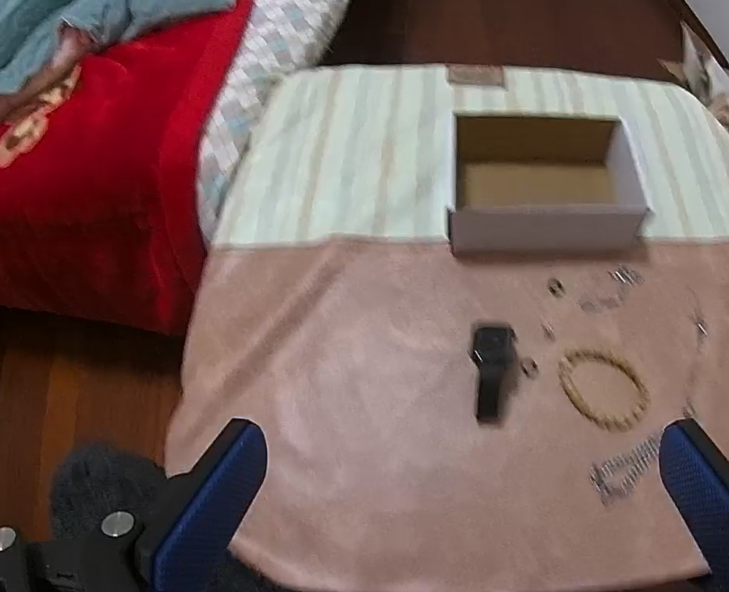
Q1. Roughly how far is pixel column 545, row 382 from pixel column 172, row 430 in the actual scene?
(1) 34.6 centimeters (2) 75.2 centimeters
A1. (1) 34.6 centimeters

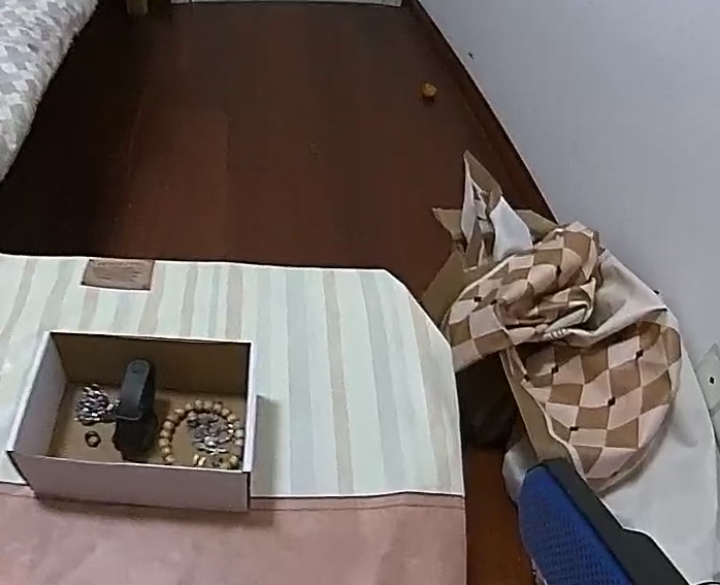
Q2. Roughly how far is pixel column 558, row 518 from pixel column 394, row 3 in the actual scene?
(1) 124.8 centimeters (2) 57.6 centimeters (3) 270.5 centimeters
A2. (3) 270.5 centimeters

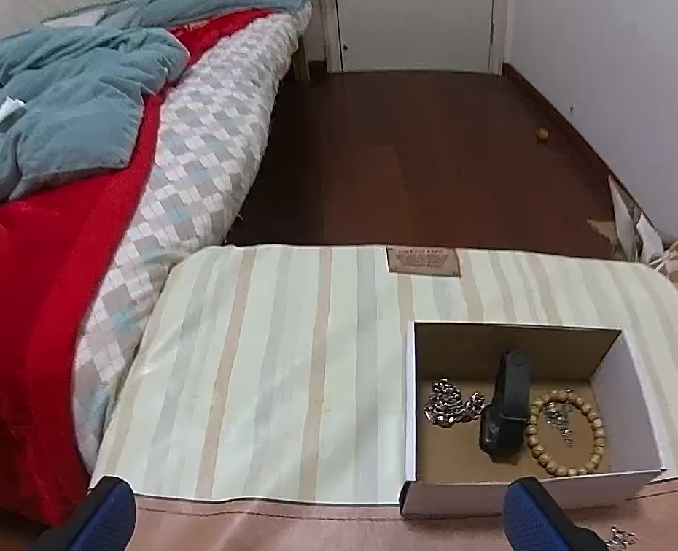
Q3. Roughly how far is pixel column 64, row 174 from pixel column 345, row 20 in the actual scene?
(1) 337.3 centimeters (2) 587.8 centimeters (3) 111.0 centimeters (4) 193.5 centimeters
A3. (4) 193.5 centimeters

